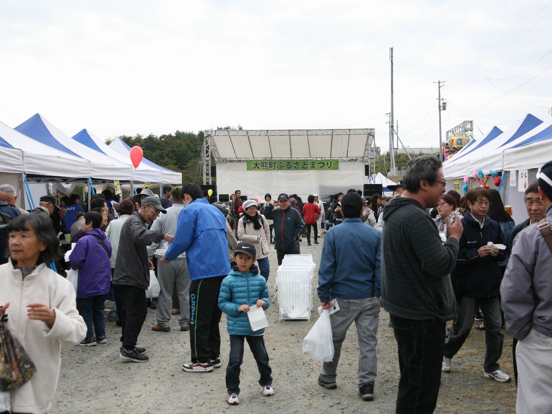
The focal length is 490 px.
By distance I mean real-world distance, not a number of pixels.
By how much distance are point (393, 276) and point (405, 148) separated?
37000 millimetres

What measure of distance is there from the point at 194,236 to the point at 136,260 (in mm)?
881

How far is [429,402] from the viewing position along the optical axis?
9.69 feet

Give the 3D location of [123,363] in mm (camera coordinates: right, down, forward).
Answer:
(-1710, 1754, 5518)

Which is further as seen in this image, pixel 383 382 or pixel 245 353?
pixel 245 353

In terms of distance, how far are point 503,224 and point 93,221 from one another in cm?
476

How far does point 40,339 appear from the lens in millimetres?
2400

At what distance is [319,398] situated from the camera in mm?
4388

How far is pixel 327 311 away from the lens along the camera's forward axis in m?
4.36

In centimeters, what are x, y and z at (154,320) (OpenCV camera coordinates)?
(-184, 172, 746)

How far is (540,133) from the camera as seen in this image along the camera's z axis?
7857mm

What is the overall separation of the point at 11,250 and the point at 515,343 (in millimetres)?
3214

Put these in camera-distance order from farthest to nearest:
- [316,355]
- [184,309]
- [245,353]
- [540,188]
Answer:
[184,309] > [245,353] > [316,355] > [540,188]

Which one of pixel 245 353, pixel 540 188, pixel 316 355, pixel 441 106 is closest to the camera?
pixel 540 188

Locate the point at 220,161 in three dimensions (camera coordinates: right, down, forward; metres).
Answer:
(-2.96, -2.40, 26.06)

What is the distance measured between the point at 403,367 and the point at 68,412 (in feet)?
9.49

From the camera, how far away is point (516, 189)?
844 centimetres

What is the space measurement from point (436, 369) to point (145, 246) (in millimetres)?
3748

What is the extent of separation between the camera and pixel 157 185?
17.6m

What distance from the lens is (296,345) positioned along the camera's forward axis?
6.10 metres

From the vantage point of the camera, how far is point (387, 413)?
4028mm

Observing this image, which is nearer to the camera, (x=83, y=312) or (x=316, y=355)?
(x=316, y=355)

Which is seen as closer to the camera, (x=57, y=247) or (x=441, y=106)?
(x=57, y=247)
